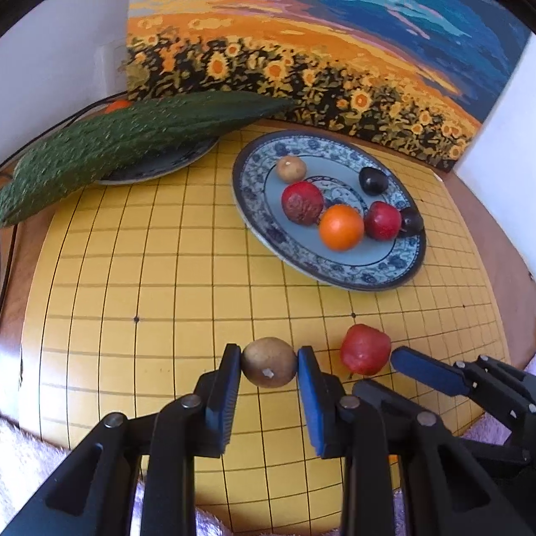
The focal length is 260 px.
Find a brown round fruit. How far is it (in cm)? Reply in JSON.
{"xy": [269, 368], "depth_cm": 10.8}
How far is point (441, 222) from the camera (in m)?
0.249
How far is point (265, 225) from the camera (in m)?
0.172
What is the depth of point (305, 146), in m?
0.226
